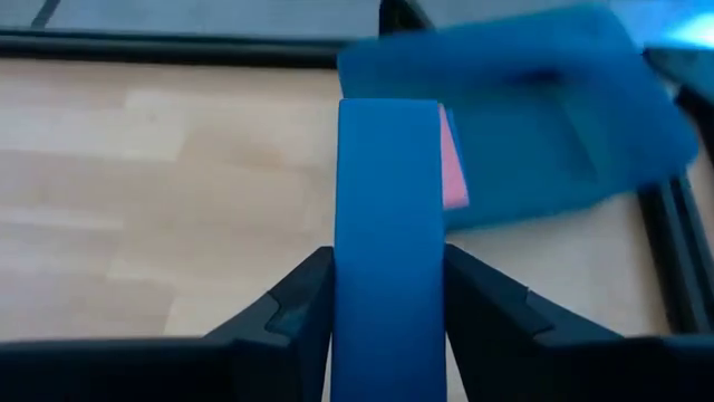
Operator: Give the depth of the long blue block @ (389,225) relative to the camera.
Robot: That's 3.9 in.
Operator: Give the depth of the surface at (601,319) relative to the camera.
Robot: That's 8.7 in.
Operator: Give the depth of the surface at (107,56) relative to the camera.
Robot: That's 13.2 in.
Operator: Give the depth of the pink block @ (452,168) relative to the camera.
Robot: That's 9.3 in.
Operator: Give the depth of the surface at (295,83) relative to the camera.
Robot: That's 12.4 in.
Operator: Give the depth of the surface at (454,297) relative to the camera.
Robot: That's 3.6 in.
